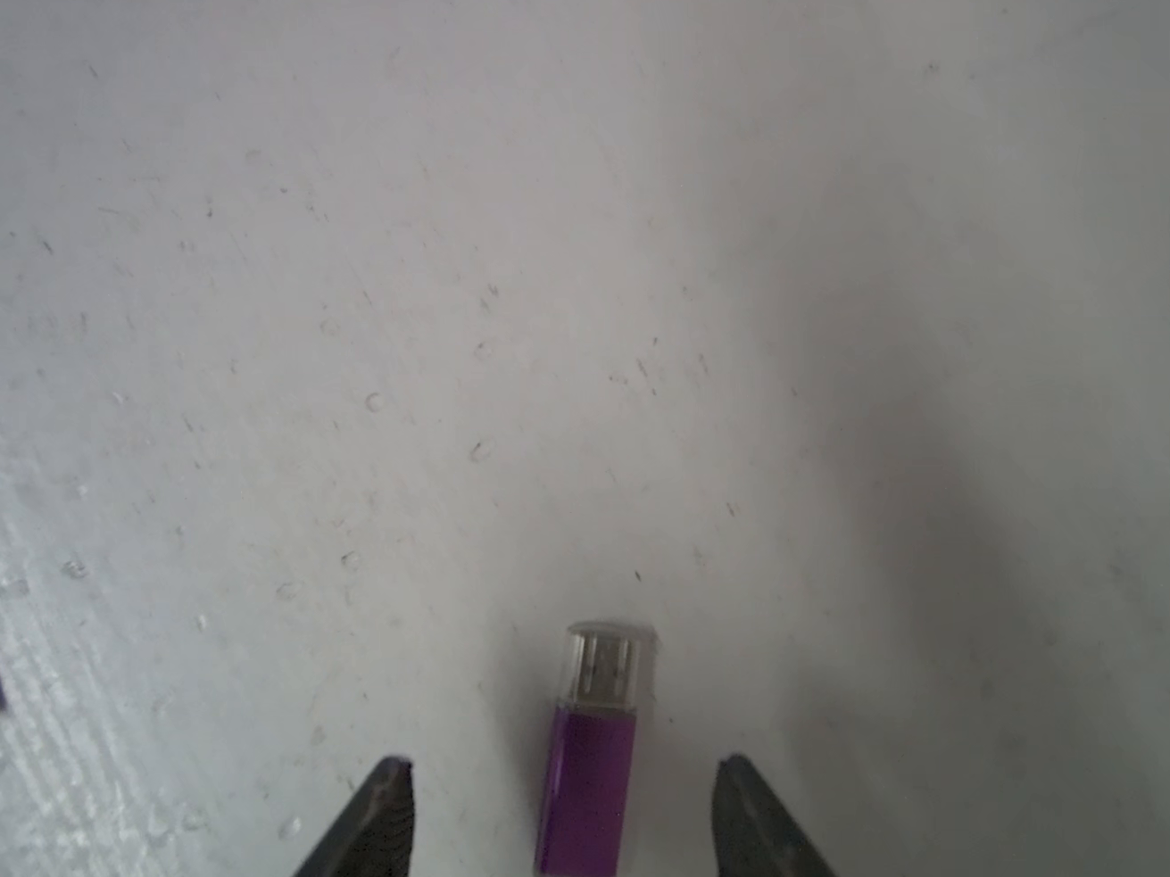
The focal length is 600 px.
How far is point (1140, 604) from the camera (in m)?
0.170
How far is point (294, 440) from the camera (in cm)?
12.5
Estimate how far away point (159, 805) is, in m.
0.115
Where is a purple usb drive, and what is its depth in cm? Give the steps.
Pixel: (601, 681)
Edge pixels: (550, 755), (629, 766)
Span in pixels = √((629 - 550)² + (766 - 755)²) = 80 px
True span ≈ 1.7 cm
Distance = focal length · true span / span in pixels = 600 · 1.7 / 80 = 12.8 cm
